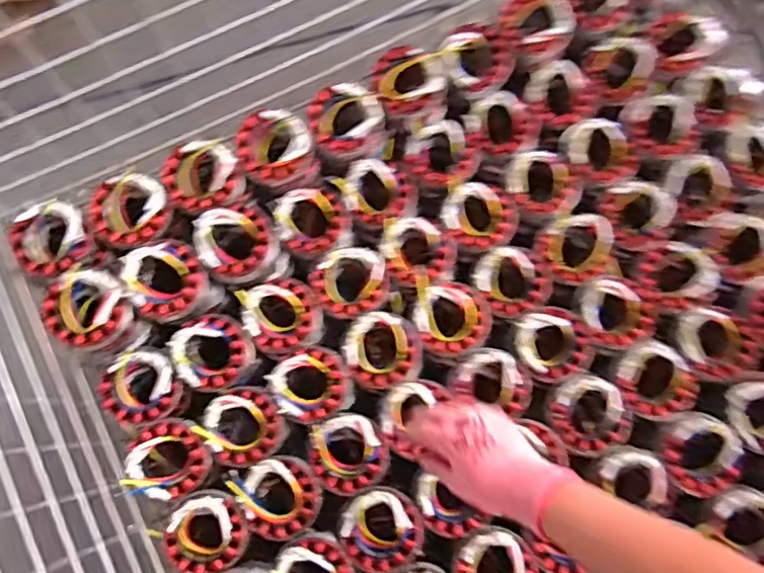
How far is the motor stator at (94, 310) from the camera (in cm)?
71.7
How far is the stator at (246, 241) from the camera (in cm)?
73.2
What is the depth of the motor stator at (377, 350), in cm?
74.6
